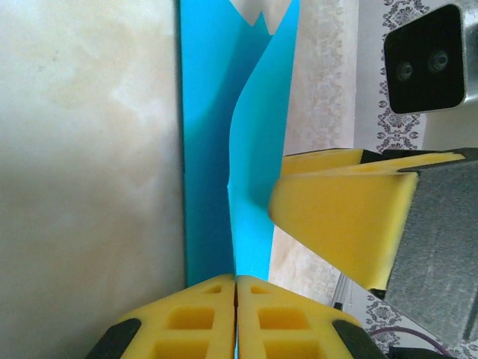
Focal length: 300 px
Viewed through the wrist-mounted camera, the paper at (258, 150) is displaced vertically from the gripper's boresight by 3.6 centimetres up.
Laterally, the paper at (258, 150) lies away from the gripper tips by 0.8 centimetres right.
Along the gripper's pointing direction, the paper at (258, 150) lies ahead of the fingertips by 3.0 centimetres.
